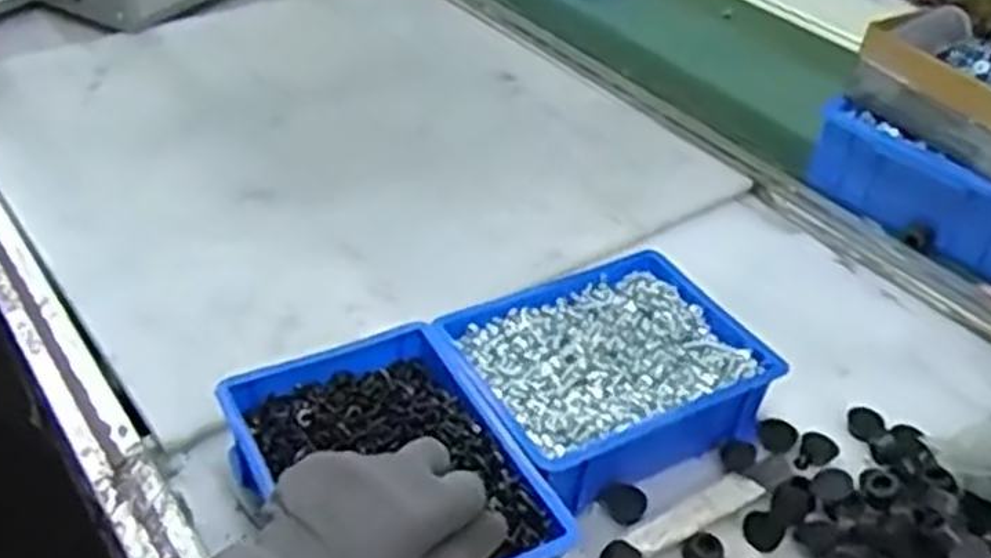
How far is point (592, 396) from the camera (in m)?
0.63
